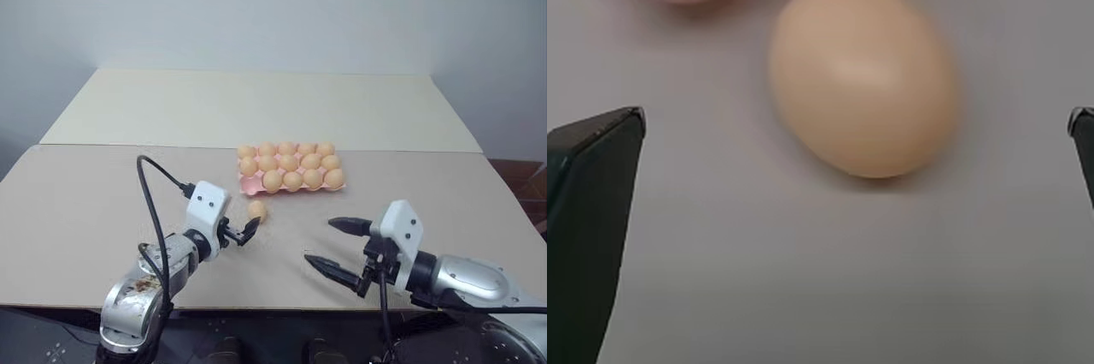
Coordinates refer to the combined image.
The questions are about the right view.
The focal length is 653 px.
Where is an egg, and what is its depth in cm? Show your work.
Location: (865, 76)
Endpoints: (770, 79), (956, 79)
Apparent size = 956 - 770 = 186 px
Actual size ≈ 4.0 cm
Depth = focal length · actual size / apparent size = 653 · 4.0 / 186 = 14.0 cm
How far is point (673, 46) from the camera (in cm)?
17.3
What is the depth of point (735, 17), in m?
0.179
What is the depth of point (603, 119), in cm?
9.6
